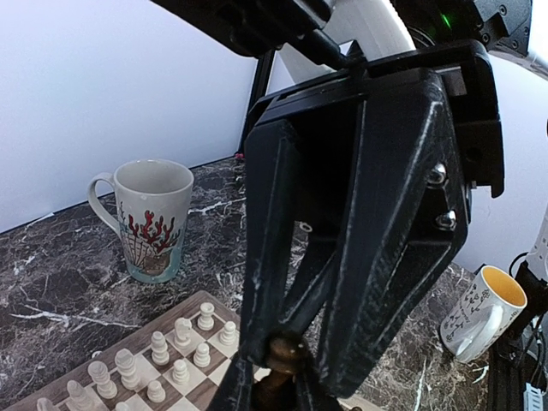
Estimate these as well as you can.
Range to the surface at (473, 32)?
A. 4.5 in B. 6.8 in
A
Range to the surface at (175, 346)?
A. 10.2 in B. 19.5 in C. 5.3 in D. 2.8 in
A
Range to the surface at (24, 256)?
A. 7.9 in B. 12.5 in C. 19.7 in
B
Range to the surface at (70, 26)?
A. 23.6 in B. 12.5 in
B
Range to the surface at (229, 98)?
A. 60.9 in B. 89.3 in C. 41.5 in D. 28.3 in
D
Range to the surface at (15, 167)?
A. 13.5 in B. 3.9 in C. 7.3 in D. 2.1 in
A
